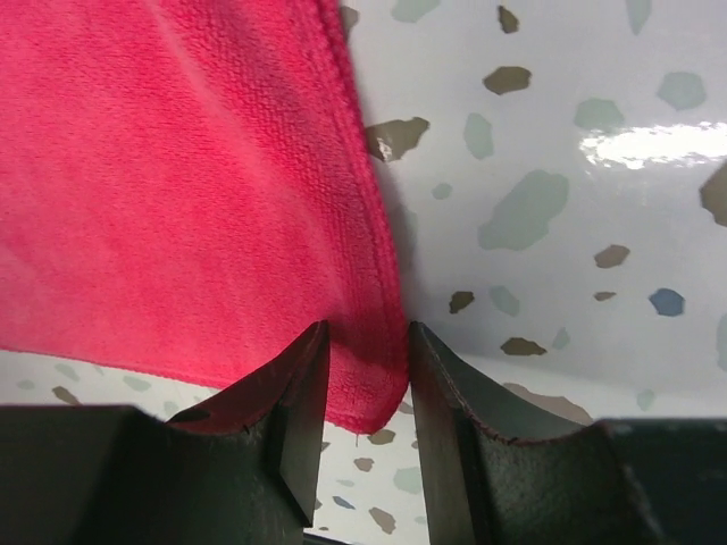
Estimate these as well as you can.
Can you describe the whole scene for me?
A bright pinkish-red cloth covers the upper left of the view, resting on a glossy white surface with scattered brown, grey-green and bluish flecks. Two dark gripper fingers reach in from the bottom edge, with a corner of the cloth between their tips. A bright reflection of light shows on the surface at the upper right.
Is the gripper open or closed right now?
Partly open, around the cloth's corner.
Can you tell me which is farther away, the surface at 566,321 or the surface at 366,416?
The surface at 366,416
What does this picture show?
A dark two-fingered gripper is at the corner of a pinkish-red cloth lying on a white speckled surface.
